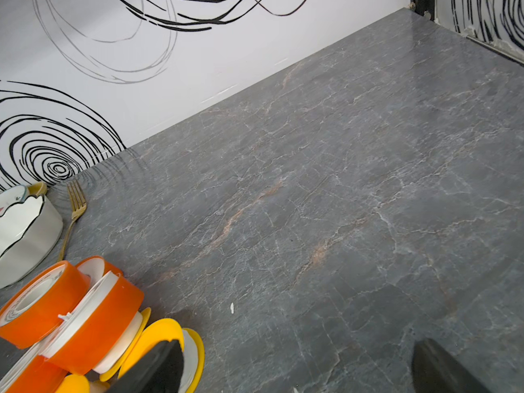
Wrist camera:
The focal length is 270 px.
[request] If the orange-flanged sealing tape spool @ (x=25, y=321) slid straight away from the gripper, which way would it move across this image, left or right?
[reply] left
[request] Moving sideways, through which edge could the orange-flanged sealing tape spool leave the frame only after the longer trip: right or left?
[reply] right
